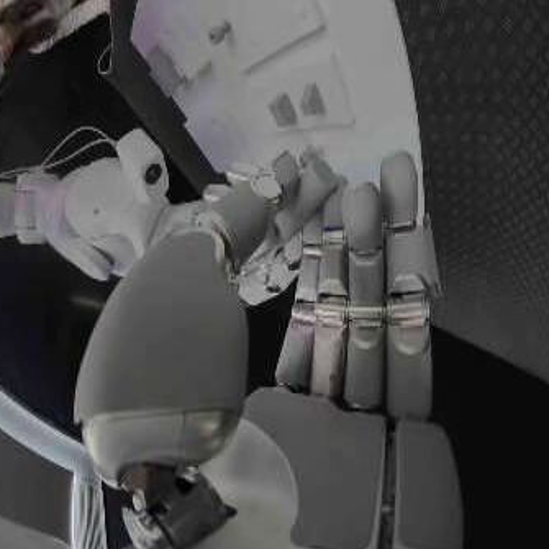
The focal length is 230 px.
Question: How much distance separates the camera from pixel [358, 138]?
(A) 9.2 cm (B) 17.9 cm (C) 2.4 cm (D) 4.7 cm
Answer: B

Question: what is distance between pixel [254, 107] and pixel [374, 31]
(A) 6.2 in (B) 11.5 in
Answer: A

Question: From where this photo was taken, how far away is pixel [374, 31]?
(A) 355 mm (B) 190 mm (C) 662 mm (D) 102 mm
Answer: D

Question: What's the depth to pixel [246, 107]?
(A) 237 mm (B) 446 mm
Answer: A

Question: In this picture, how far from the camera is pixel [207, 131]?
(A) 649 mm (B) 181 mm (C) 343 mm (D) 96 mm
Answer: C

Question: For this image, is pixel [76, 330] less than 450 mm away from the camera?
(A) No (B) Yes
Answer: A

